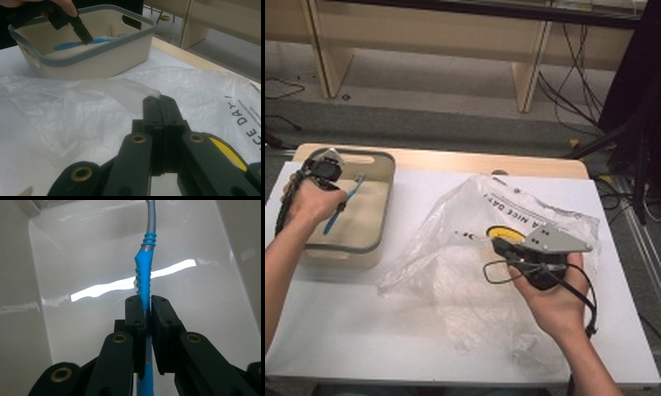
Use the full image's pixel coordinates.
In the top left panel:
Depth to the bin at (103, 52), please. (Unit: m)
0.327
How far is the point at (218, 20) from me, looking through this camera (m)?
1.496
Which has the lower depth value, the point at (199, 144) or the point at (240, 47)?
point at (199, 144)
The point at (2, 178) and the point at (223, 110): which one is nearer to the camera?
point at (2, 178)
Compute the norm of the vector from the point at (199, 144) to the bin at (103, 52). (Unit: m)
0.290
